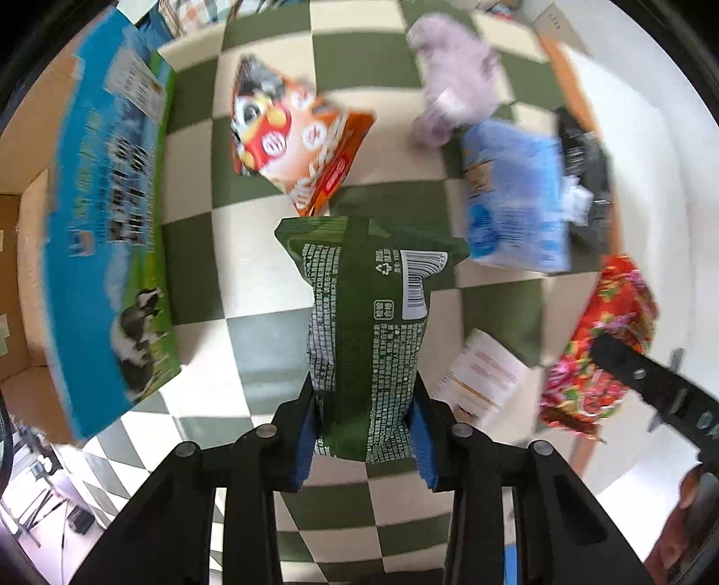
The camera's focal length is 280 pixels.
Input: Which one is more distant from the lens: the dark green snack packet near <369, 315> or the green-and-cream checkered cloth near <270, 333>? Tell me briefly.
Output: It's the green-and-cream checkered cloth.
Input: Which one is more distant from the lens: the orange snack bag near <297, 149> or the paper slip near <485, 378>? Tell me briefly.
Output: It's the paper slip.
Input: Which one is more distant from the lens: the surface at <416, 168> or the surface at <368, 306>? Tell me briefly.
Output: It's the surface at <416, 168>.
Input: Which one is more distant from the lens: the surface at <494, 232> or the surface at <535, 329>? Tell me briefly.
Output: It's the surface at <535, 329>.
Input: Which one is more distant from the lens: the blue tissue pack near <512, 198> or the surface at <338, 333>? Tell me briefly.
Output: It's the blue tissue pack near <512, 198>.
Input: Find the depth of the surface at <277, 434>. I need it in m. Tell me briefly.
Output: The surface at <277, 434> sits about 0.073 m away.
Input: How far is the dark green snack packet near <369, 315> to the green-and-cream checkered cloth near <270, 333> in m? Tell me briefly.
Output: Estimated: 0.099 m.
